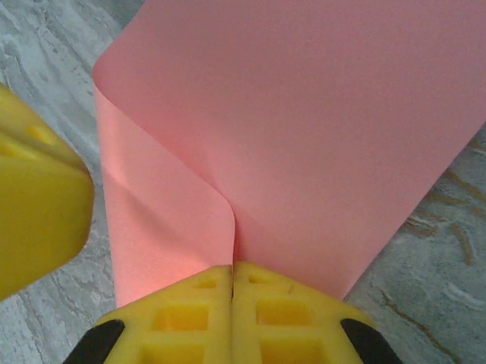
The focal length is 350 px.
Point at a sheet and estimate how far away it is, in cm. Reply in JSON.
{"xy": [325, 96], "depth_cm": 8.6}
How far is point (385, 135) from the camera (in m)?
0.08
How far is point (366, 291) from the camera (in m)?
0.08
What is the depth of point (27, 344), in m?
0.14
